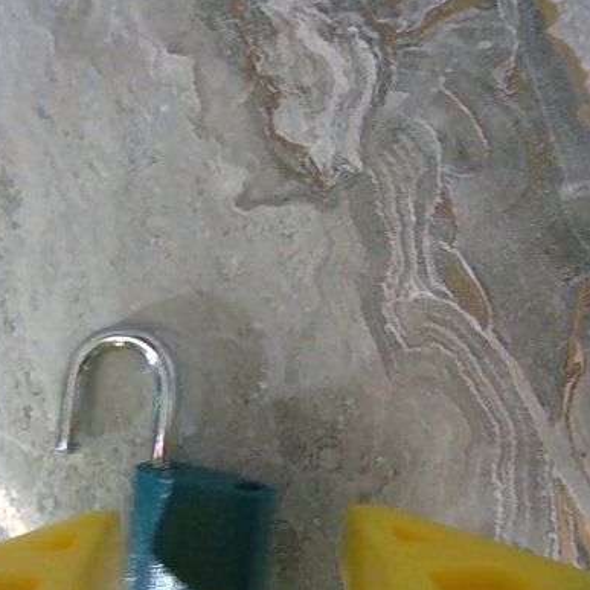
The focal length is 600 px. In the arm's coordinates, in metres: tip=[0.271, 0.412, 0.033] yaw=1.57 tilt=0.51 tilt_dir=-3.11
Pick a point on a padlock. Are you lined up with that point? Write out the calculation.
Padlock: at (195, 549)
Spot straight below the gripper: (235, 535)
Error right in the image ≈ -0.006 m
Error up in the image ≈ -0.002 m
Image right, in the arm's axes = (cos(yaw), sin(yaw)) = (cos(1.57), sin(1.57)) = (0.001, 1.000)
Image up, in the arm's axes = (-sin(yaw), cos(yaw)) = (-1.000, 0.001)
Move = error right · image right + error up · image up = -0.006 · (0.001, 1.000) + (-0.002) · (-1.000, 0.001) = (0.002, -0.006) m
New position = tip + move = (0.271, 0.412) + (0.002, -0.006) = (0.273, 0.406) m
Distance to move = √(0.002² + (-0.006)²) = 0.006 m
Lined up (within 0.02 m)? 0.006 < 0.02, so yes
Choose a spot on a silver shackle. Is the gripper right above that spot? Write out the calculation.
Silver shackle: at (163, 404)
Spot straight below the gripper: (235, 535)
Error right in the image ≈ -0.012 m
Error up in the image ≈ 0.020 m
Image right, in the arm's axes = (cos(yaw), sin(yaw)) = (cos(1.57), sin(1.57)) = (0.001, 1.000)
Image up, in the arm's axes = (-sin(yaw), cos(yaw)) = (-1.000, 0.001)
Move = error right · image right + error up · image up = -0.012 · (0.001, 1.000) + 0.020 · (-1.000, 0.001) = (-0.020, -0.012) m
New position = tip + move = (0.271, 0.412) + (-0.020, -0.012) = (0.251, 0.400) m
Distance to move = √((-0.020)² + (-0.012)²) = 0.023 m
Lined up (within 0.02 m)? 0.023 ≥ 0.02, so no
